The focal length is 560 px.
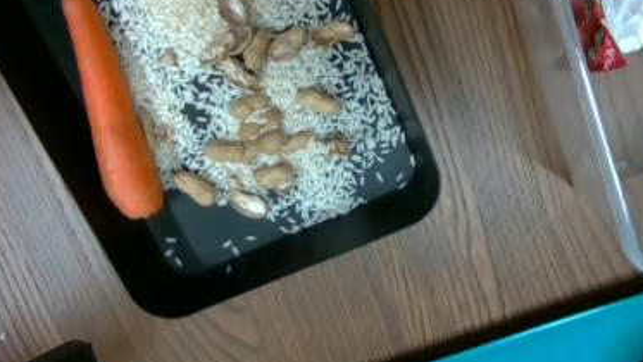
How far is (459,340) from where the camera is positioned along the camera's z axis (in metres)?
0.37

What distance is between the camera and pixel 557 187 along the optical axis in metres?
0.34

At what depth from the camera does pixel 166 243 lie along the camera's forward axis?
1.170ft

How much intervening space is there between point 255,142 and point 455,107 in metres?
0.12

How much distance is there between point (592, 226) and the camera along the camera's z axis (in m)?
0.34

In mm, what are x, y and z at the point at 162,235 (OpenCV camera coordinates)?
(-97, 33, 355)

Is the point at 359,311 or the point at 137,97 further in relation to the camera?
the point at 359,311

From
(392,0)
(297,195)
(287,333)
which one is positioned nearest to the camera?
(392,0)

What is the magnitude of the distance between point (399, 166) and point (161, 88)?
0.14m

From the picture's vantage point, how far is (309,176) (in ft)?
1.11

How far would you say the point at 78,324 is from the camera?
376 millimetres

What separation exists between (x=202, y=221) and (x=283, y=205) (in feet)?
0.17

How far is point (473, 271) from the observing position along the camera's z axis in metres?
0.35

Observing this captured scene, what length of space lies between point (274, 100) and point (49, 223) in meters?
0.16

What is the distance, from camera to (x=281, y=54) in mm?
316

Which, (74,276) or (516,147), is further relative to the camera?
(74,276)

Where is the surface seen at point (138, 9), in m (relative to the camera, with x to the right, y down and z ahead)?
(-0.099, -0.094, 0.315)

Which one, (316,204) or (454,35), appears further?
(316,204)

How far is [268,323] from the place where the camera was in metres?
0.37

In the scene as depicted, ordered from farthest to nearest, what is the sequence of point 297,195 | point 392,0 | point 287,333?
point 287,333, point 297,195, point 392,0

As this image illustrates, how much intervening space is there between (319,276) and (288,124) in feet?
0.33

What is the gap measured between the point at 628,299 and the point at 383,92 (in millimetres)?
209

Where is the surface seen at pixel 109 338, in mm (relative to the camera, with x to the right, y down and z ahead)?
(-137, 103, 377)
